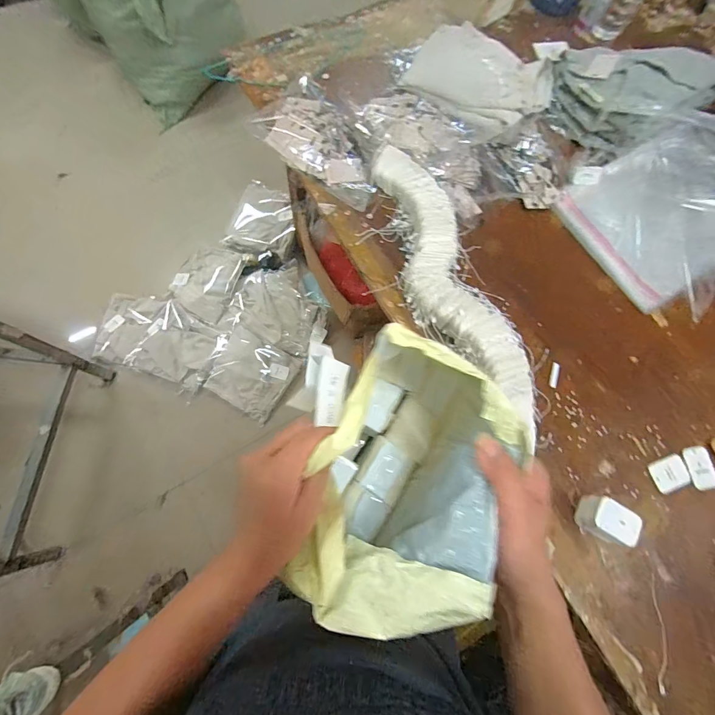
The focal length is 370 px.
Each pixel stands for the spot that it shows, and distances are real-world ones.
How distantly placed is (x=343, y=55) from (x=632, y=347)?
90.1 centimetres

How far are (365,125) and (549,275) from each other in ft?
1.578

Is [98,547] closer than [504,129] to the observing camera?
No

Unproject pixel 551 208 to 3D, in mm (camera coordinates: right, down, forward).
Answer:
(409, -313, 783)

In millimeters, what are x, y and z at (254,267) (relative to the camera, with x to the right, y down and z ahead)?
(-387, -336, 1396)

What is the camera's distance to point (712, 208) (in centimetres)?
79.0

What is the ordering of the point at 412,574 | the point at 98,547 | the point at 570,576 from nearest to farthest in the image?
1. the point at 412,574
2. the point at 570,576
3. the point at 98,547

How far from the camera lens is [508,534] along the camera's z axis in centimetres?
25.5

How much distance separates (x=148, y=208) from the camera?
2.049 meters

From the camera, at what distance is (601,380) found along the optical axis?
0.699 meters

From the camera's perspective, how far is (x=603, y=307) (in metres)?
0.737

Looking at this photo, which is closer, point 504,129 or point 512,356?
point 512,356

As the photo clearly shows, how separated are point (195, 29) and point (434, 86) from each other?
47.95 inches

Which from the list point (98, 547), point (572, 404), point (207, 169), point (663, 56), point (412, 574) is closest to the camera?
point (412, 574)

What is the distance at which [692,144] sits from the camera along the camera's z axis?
2.527 ft

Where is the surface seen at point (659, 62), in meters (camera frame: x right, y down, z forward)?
(0.627, -0.611, 0.772)

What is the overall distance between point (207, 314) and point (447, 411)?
1167 mm

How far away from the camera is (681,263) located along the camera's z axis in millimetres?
740

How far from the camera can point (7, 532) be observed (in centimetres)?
98.6

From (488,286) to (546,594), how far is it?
58.3 centimetres

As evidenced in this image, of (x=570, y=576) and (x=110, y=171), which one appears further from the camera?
(x=110, y=171)

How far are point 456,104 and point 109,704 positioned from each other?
40.99 inches

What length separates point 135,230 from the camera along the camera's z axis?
7.048ft
